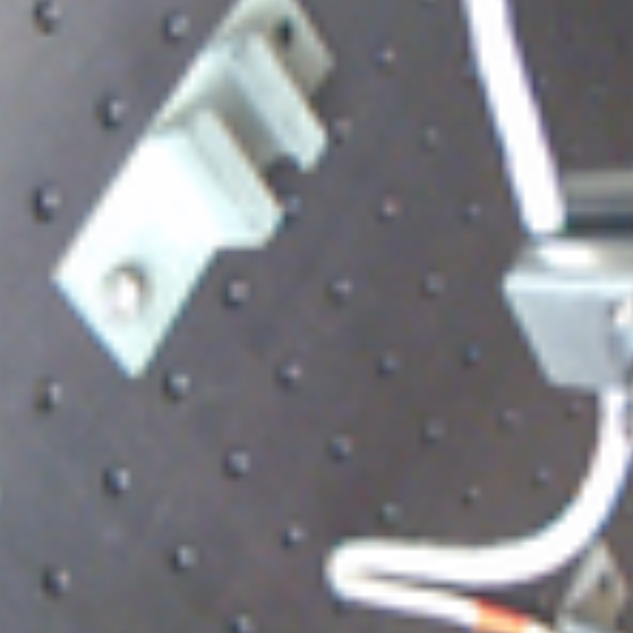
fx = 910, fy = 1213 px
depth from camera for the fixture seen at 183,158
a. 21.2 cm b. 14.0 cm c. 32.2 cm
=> a. 21.2 cm
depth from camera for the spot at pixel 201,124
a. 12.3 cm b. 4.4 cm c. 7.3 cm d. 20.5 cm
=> d. 20.5 cm
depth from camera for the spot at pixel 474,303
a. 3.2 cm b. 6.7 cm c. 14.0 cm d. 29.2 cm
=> d. 29.2 cm
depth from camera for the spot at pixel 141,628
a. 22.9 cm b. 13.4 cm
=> a. 22.9 cm
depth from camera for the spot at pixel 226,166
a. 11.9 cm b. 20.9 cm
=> b. 20.9 cm
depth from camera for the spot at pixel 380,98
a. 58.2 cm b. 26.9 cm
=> b. 26.9 cm
